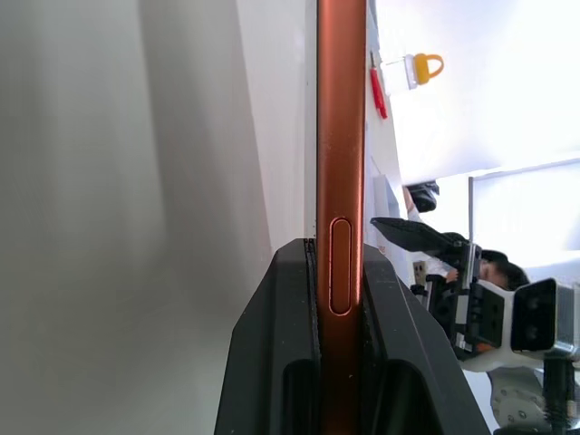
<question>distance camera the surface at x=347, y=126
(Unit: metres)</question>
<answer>I'd say 0.066 metres.</answer>
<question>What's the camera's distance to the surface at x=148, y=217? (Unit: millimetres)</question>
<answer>It's about 100 millimetres away.</answer>
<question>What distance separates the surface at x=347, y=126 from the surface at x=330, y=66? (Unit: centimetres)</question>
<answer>1.1 centimetres</answer>
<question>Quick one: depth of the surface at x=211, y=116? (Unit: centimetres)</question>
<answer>That's 13.6 centimetres.</answer>
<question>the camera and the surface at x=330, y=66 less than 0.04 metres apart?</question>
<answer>No</answer>
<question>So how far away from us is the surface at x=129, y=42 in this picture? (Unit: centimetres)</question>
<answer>Maybe 10.3 centimetres.</answer>
